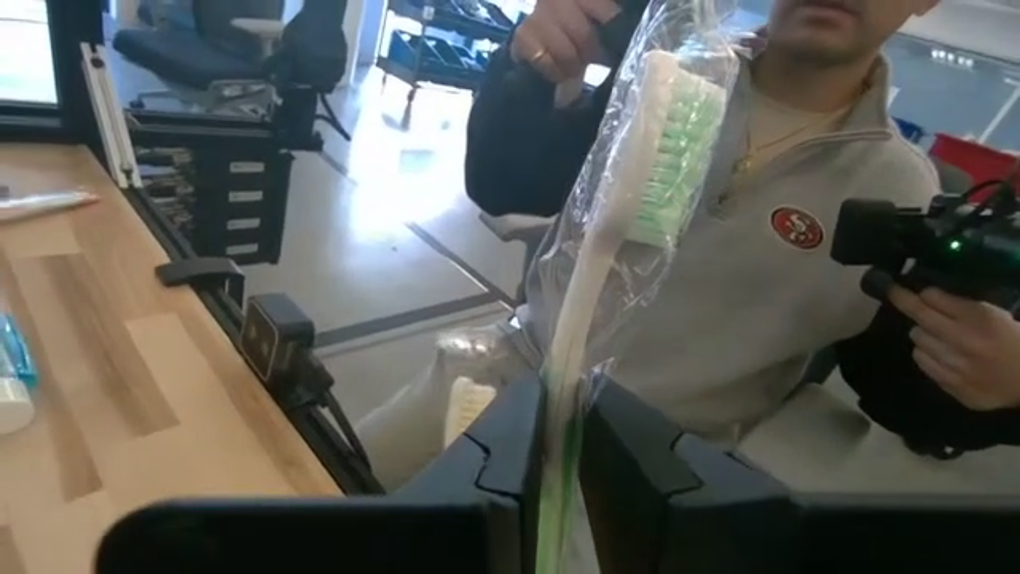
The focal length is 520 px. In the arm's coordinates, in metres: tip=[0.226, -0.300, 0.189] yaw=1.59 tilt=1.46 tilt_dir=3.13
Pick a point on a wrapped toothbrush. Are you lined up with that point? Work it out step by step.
Wrapped toothbrush: pixel (639, 144)
Going straight down, the gripper lands at: (561, 382)
Offset right in the picture ≈ -0.003 m
Offset up in the picture ≈ 0.003 m
Picture right, in the arm's axes = (cos(yaw), sin(yaw)) = (cos(1.59), sin(1.59)) = (-0.019, 1.000)
Picture up, in the arm's axes = (-sin(yaw), cos(yaw)) = (-1.000, -0.019)
Move = offset right · picture right + offset up · picture up = -0.003 · (-0.019, 1.000) + 0.003 · (-1.000, -0.019) = (-0.003, -0.003) m
Target = tip + move = (0.226, -0.300) + (-0.003, -0.003) = (0.223, -0.303) m
Distance to move = √((-0.003)² + (-0.003)²) = 0.004 m
Lined up (within 0.02 m)? 0.004 < 0.02, so yes
